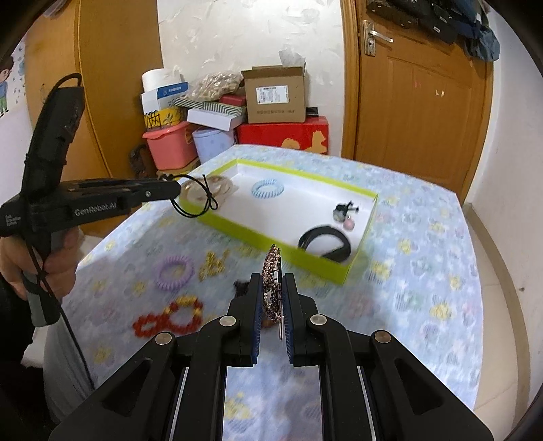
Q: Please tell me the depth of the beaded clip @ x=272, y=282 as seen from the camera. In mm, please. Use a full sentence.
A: The beaded clip @ x=272, y=282 sits 119 millimeters from the camera.
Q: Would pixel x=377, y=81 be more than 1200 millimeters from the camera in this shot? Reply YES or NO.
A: NO
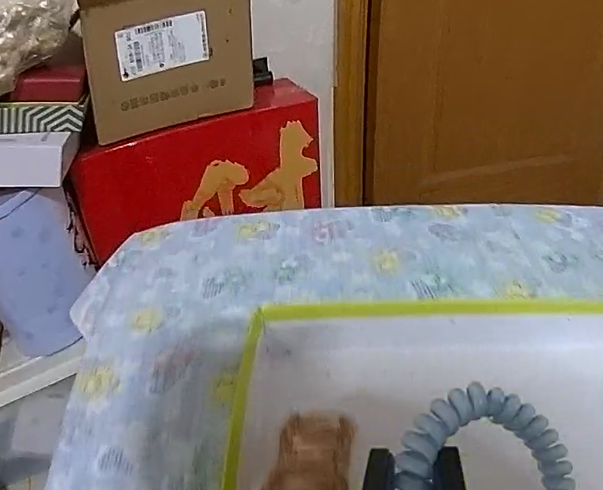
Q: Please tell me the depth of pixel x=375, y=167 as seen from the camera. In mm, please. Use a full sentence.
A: Pixel x=375, y=167 sits 1011 millimeters from the camera.
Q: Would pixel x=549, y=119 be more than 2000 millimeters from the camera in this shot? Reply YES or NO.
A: NO
